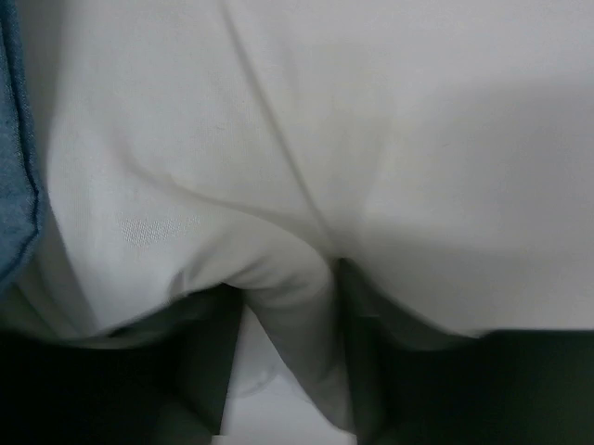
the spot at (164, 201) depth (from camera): 0.123 m
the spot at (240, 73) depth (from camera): 0.111 m
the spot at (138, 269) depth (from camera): 0.124 m
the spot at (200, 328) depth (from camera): 0.080 m
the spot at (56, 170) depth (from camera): 0.131 m
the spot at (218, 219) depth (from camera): 0.123 m
